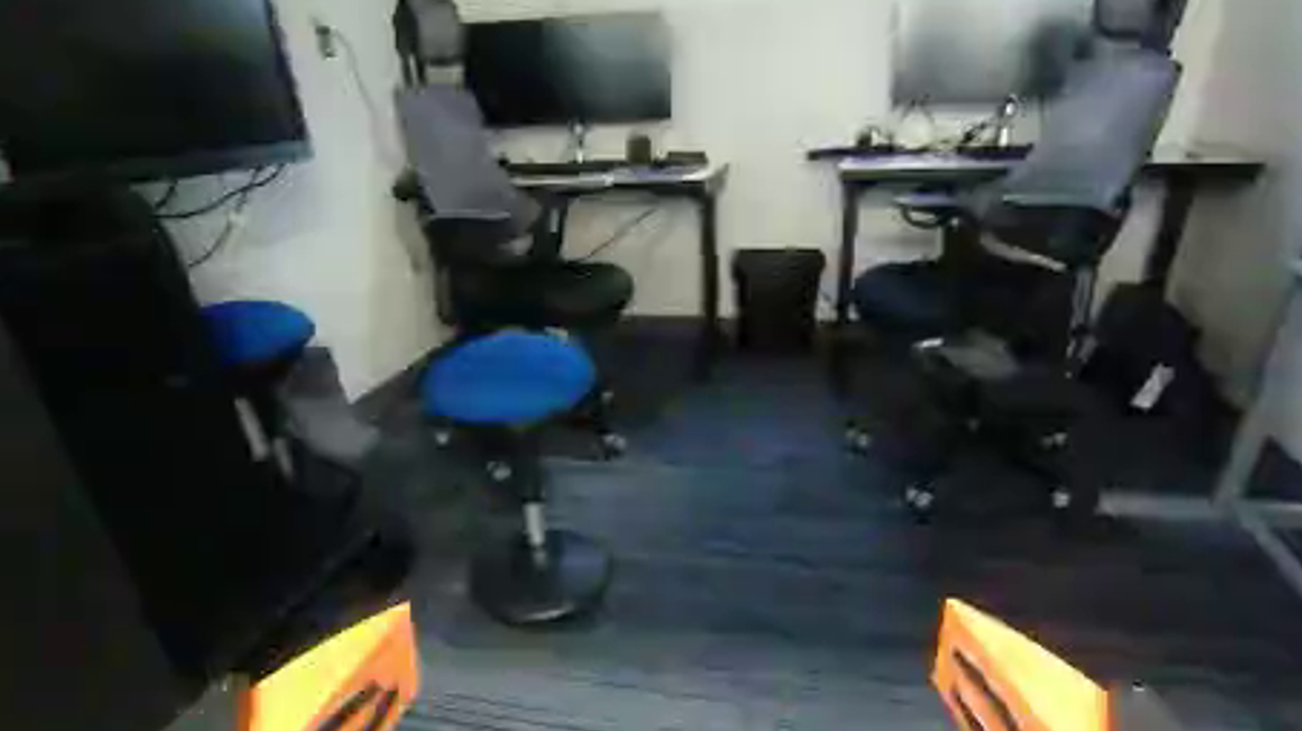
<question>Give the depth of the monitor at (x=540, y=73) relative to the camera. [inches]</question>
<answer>104.3 in</answer>
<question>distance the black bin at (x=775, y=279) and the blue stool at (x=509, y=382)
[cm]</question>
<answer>180.6 cm</answer>
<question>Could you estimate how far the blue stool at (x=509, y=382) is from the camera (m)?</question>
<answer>1.290 m</answer>
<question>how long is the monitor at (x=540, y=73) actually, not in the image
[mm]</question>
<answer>794 mm</answer>
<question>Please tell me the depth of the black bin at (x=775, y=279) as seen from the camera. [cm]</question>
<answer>281.2 cm</answer>
